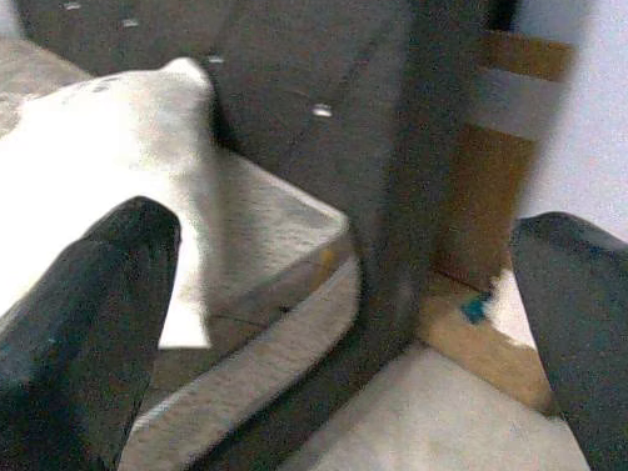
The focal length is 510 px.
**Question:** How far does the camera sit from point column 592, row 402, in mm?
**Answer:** 80 mm.

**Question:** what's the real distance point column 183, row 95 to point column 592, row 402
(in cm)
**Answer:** 77.8 cm.

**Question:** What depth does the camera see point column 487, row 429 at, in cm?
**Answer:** 92.5 cm.

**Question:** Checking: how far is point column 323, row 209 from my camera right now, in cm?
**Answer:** 78.2 cm.

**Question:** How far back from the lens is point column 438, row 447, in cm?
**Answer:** 89.4 cm.

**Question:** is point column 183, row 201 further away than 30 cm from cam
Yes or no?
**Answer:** Yes.

